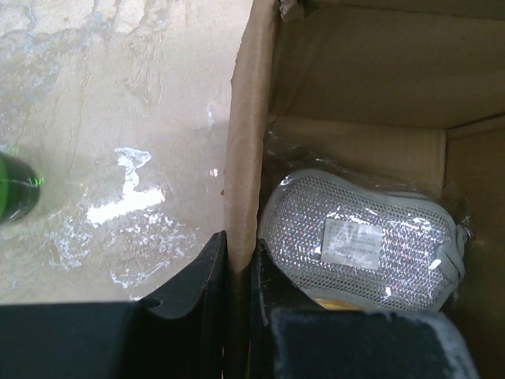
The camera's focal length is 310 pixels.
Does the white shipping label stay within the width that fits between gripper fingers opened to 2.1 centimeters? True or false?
False.

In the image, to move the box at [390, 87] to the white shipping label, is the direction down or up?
down

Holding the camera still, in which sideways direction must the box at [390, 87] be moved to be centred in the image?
left

